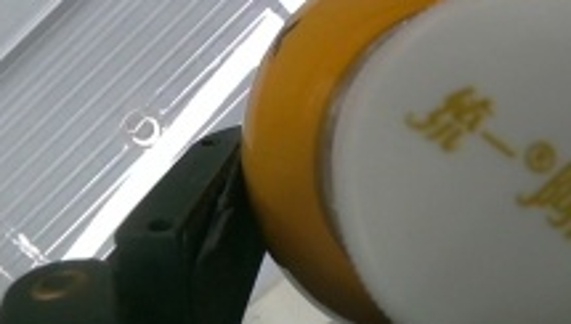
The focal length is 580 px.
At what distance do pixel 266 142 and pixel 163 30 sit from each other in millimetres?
253

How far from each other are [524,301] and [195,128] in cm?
28.0

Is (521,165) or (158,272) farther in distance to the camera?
(158,272)

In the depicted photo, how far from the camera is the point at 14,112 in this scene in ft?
1.082

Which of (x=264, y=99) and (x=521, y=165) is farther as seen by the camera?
(x=264, y=99)

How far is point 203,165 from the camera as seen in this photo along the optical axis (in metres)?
0.090

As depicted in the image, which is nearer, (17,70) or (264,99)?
(264,99)

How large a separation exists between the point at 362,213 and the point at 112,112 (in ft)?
0.954

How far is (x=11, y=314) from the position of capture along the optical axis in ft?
0.227

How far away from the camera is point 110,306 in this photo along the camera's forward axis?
69 millimetres

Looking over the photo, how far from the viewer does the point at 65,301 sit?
0.231ft

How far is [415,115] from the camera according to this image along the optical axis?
0.052 metres

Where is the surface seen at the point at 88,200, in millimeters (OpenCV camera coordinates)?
(-103, 20, 332)

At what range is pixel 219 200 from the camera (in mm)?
86

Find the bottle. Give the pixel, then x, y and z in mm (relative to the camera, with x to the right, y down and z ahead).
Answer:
(482,168), at (18, 1, 51)

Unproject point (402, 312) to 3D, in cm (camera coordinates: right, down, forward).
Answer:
(1.1, 1.4, 5.2)

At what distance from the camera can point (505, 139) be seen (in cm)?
5.1

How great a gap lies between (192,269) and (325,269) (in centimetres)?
1.8
